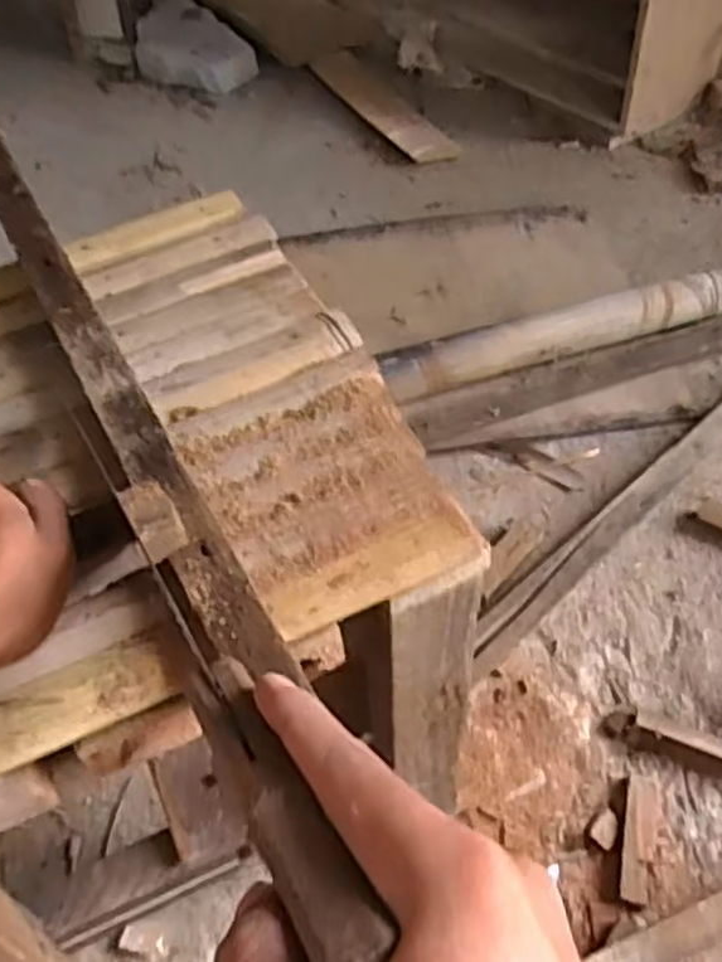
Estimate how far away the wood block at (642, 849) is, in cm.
76.2
